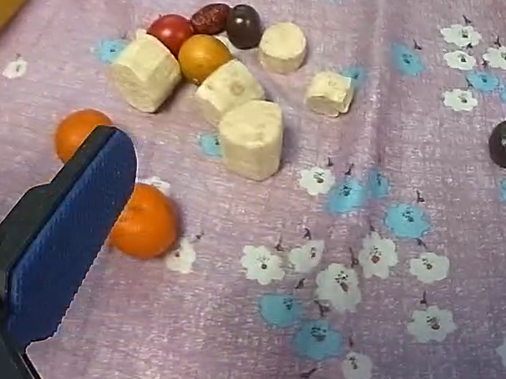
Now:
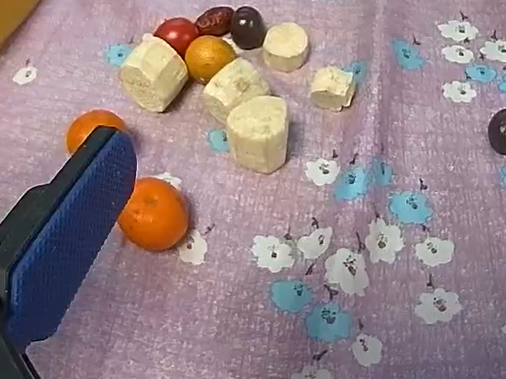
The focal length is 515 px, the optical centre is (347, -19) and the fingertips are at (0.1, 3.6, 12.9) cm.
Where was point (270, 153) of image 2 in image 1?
[263, 160]
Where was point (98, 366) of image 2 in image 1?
[82, 376]
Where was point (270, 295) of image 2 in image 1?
[259, 308]
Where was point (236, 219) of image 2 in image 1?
[226, 229]
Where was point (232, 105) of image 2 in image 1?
[225, 110]
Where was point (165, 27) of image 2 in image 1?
[159, 24]
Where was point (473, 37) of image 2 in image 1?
[476, 42]
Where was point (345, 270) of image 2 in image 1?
[337, 285]
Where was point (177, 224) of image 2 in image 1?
[165, 231]
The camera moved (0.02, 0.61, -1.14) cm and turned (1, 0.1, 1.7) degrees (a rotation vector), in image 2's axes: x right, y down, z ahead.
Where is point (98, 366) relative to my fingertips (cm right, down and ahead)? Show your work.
Match in image 1: (82, 376)
Lens distortion: too large to triangulate
Estimated depth ≈ 15.5 cm
Right of the camera ≈ -10.7 cm
Down from the camera ≈ 16.6 cm
Offset = (right, down, depth) - fingertips = (-10.7, 16.6, 15.5) - (0.1, 3.6, 12.9) = (-10.8, 13.0, 2.6) cm
Between the fingers? no
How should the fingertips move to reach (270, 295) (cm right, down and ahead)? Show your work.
Match in image 1: (259, 308)
Lens distortion: too large to triangulate
Estimated depth ≈ 19.7 cm
Right of the camera ≈ -3.4 cm
Down from the camera ≈ 14.0 cm
Offset = (right, down, depth) - fingertips = (-3.4, 14.0, 19.7) - (0.1, 3.6, 12.9) = (-3.5, 10.4, 6.8) cm
Between the fingers? no
